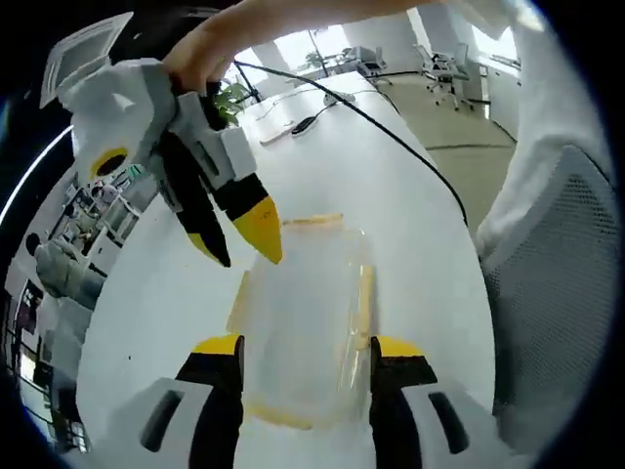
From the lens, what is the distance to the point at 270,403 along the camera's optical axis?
0.171m

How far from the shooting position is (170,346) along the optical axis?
0.261m

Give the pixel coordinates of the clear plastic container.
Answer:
[303,321]

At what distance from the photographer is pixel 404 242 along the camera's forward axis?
23.5cm

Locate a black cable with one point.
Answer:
(392,136)

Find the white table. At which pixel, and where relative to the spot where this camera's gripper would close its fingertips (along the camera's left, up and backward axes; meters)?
(410, 226), offset (-0.133, 0.071, -0.121)

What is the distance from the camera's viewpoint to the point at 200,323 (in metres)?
0.270

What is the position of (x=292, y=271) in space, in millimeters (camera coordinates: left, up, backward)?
(23, -39, -272)

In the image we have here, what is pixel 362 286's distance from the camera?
22.2 centimetres

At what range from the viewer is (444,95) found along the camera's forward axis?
2.226m

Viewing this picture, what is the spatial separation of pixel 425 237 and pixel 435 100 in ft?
11.341

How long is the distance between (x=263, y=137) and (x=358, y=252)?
64.7 centimetres

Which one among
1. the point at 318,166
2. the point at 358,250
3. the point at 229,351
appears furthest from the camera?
the point at 318,166

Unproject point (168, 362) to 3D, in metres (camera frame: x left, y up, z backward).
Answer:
(0.237, -0.201, -0.242)

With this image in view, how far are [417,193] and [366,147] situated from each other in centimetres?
18.3

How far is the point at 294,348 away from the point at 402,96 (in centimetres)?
385.8

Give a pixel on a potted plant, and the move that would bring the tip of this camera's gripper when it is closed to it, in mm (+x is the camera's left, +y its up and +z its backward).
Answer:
(227, 98), offset (248, 486, -353)

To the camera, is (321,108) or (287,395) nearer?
(287,395)

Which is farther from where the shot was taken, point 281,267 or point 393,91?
point 393,91

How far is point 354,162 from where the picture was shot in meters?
0.374

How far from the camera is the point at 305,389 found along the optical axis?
172mm
